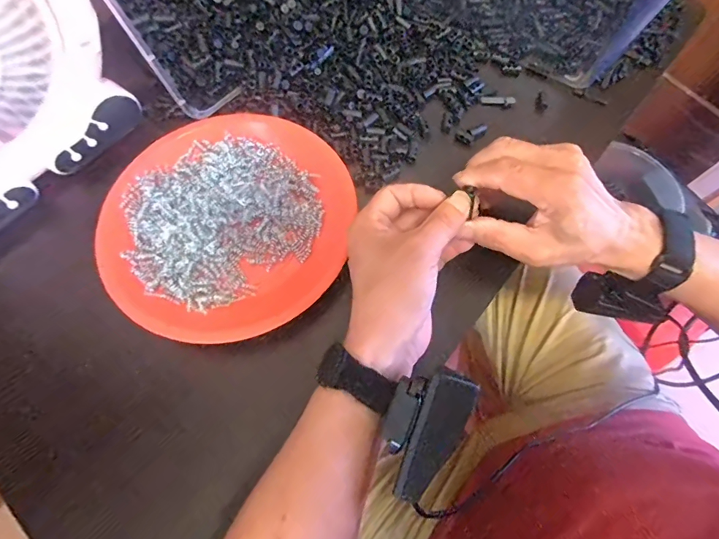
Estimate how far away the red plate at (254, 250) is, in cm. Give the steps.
Opposite edges: (98, 213), (357, 213)
True size ≈ 21.3 cm
Size in the image = 357 - 98 = 259 px
Focal length ≈ 420 px
Depth = focal length · true size / size in the image = 420 · 21.3 / 259 = 34.5 cm
